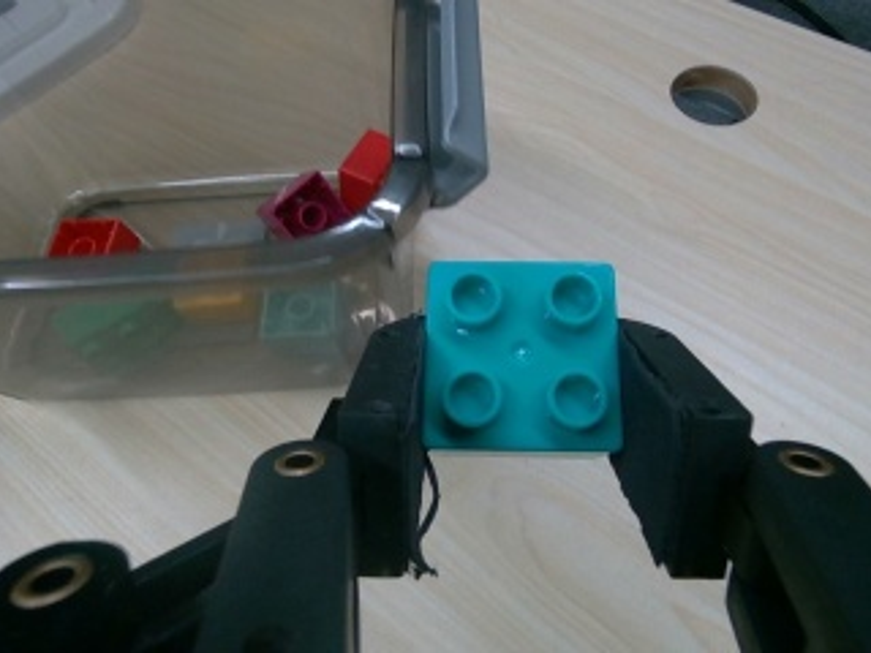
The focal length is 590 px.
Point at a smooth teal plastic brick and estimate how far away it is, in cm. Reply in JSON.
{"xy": [521, 379], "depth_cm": 9.3}
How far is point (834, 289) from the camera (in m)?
0.286
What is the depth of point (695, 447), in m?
0.070
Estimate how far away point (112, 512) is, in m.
0.251
